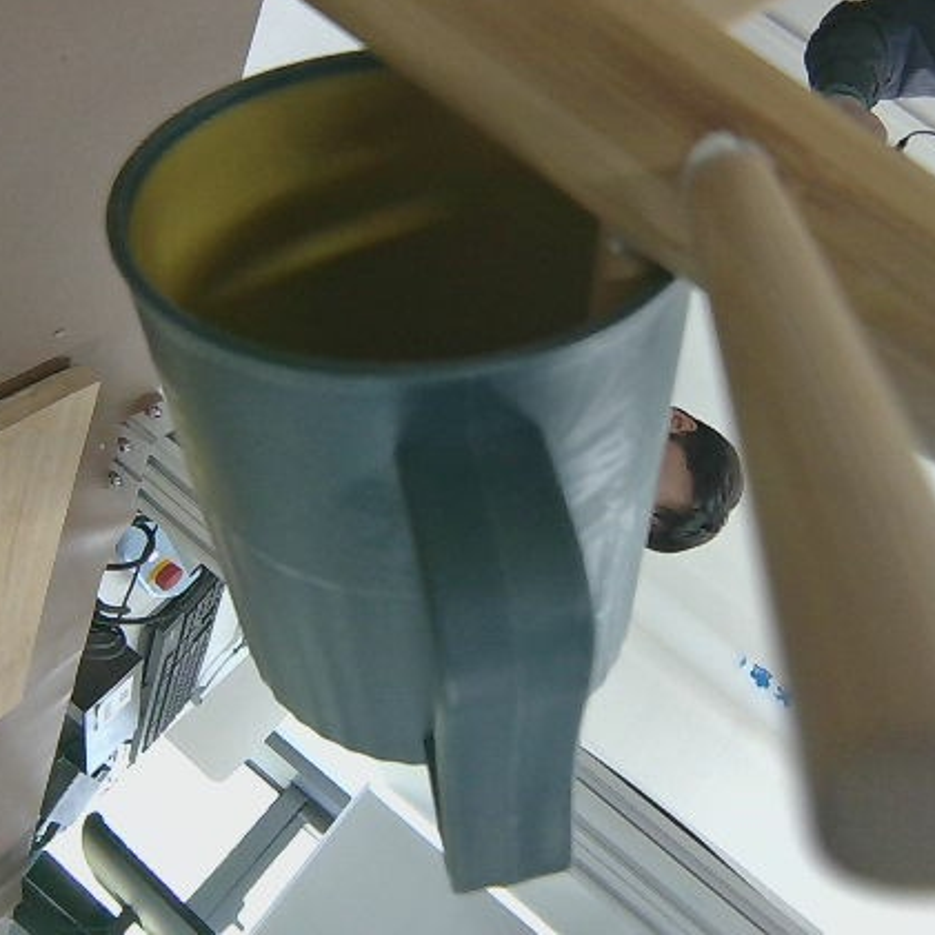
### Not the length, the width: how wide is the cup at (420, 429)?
Close to 6.3 centimetres.

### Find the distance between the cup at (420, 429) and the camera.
I'd estimate 10.8 centimetres.

